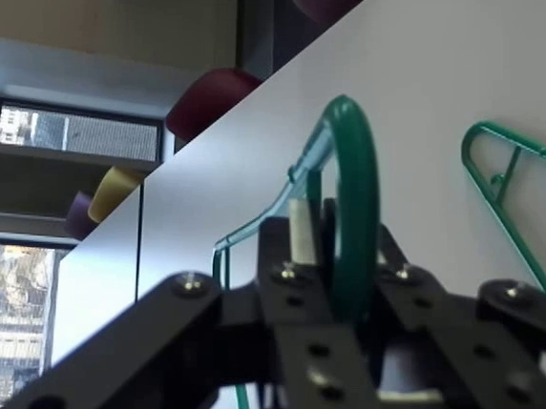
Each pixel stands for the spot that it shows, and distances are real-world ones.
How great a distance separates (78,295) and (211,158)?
142.9 centimetres

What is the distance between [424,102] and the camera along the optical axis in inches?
26.35

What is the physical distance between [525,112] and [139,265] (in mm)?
1225

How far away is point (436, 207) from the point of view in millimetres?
639

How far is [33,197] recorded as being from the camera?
10.641 ft

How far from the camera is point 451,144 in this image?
0.627m

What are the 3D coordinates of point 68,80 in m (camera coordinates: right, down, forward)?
(-1.088, -0.660, 3.335)

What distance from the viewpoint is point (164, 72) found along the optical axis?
325.8 centimetres

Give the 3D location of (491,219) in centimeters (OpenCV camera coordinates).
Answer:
(17.9, 1.1, 57.5)

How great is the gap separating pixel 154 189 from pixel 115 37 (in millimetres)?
1740

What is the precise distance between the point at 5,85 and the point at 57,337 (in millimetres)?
1472

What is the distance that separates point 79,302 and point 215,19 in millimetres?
1690

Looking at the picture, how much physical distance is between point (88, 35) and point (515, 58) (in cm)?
276.4

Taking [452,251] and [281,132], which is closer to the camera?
[452,251]

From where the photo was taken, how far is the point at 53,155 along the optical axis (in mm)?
3310

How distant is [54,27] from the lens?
2939mm

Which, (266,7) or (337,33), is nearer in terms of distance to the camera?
(337,33)

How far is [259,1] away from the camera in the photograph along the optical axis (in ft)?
10.167

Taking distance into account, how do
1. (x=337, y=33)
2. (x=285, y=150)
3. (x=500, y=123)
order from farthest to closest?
(x=285, y=150)
(x=337, y=33)
(x=500, y=123)

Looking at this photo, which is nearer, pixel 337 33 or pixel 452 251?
pixel 452 251

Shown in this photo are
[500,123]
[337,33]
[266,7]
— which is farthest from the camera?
[266,7]

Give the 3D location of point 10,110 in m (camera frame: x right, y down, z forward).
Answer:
(-1.519, -0.545, 3.594)

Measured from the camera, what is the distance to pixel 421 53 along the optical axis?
26.72 inches
